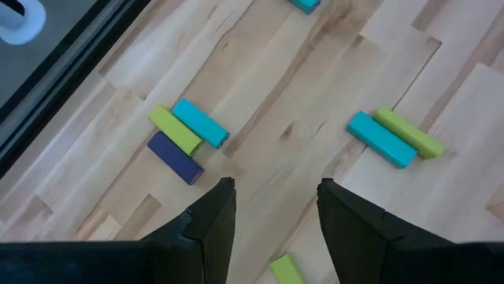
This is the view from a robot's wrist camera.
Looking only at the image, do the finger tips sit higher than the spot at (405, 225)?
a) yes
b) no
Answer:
a
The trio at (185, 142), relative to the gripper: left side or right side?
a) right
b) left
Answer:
b
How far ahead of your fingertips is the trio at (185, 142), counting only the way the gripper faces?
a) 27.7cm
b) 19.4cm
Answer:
b
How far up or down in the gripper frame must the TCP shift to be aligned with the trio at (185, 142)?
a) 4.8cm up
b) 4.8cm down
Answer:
b
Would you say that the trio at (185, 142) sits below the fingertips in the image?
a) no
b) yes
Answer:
a
